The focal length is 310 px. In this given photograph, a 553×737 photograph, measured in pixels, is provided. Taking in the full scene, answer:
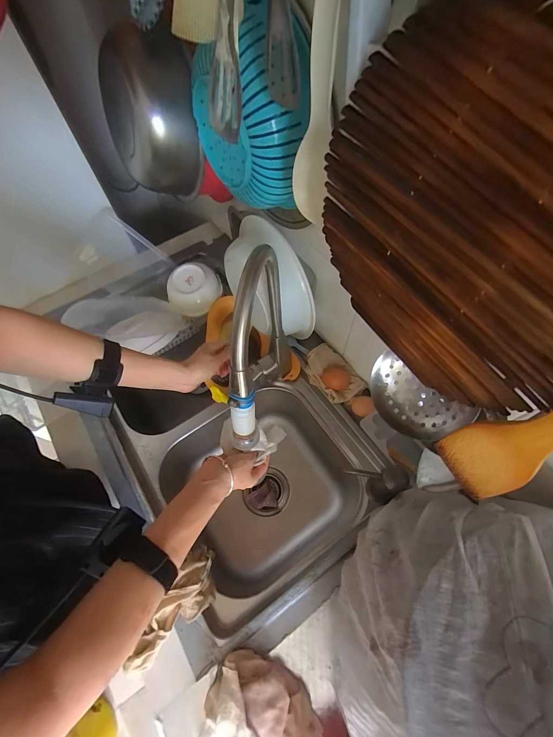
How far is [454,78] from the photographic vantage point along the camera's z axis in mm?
162

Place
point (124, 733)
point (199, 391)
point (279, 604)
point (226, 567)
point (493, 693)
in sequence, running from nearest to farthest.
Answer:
1. point (493, 693)
2. point (279, 604)
3. point (226, 567)
4. point (199, 391)
5. point (124, 733)

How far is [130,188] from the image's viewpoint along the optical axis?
4.583ft

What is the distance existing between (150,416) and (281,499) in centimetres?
45.9

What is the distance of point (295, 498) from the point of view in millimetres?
796

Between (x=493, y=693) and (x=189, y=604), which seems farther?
(x=189, y=604)

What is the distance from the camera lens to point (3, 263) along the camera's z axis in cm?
81.1

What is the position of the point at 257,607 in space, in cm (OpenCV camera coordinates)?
(-3.1, 39.9, 48.6)

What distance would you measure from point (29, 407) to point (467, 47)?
79.9 cm

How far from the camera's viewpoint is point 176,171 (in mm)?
635

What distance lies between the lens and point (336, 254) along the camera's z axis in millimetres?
329

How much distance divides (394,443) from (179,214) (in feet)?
4.390

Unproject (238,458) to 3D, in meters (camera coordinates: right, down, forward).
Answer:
(-0.055, 0.133, 0.439)

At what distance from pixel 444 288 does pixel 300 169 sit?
0.214 metres

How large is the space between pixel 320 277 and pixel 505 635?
1.795 feet

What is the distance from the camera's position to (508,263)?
18.8 cm

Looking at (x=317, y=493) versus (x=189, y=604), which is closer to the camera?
(x=189, y=604)

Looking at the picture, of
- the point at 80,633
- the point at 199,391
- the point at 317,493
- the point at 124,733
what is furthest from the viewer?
the point at 124,733

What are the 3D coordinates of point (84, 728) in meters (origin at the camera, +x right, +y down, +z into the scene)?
(-0.634, 1.192, 0.949)

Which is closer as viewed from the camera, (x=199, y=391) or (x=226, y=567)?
(x=226, y=567)

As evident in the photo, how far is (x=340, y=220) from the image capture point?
29.8 cm

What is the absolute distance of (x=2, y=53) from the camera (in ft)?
1.800

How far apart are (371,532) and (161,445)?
43.9 cm
